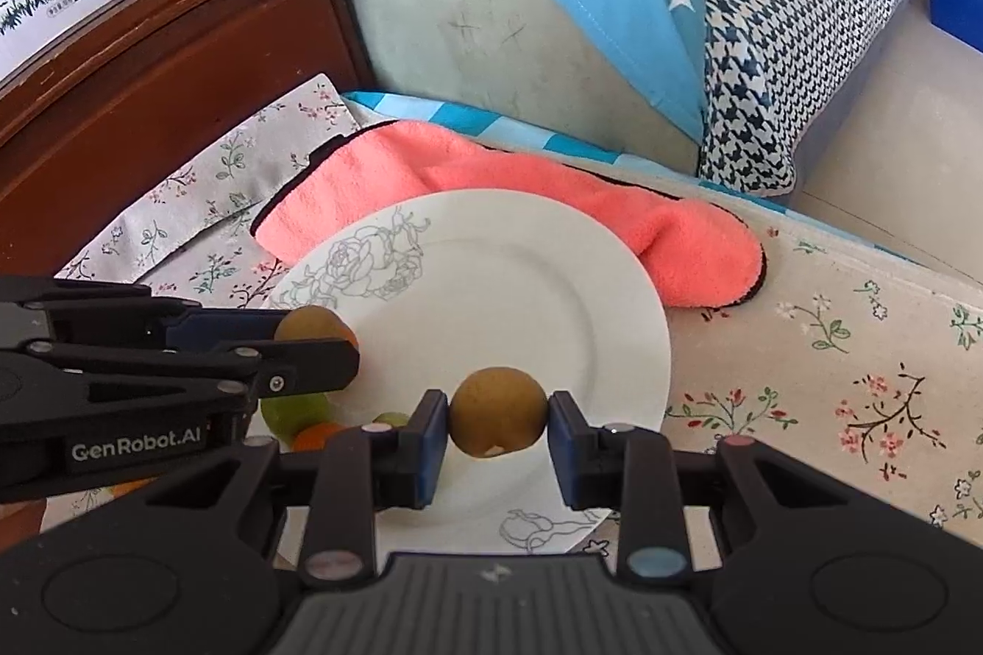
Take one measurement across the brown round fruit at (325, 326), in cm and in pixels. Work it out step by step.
Actual span ≈ 2.6 cm
Edges: (281, 321), (350, 329)
Span in pixels = √((350 − 281)² + (329 − 321)²) = 69 px
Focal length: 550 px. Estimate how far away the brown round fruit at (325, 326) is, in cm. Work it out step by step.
Depth = focal length × actual span / span in pixels = 550 × 2.6 / 69 = 20.7 cm
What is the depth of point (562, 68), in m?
0.34
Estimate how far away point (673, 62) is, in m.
0.29
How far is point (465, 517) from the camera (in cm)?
18.9
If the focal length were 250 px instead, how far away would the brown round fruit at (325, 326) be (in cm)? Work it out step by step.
Depth = focal length × actual span / span in pixels = 250 × 2.6 / 69 = 9.4 cm
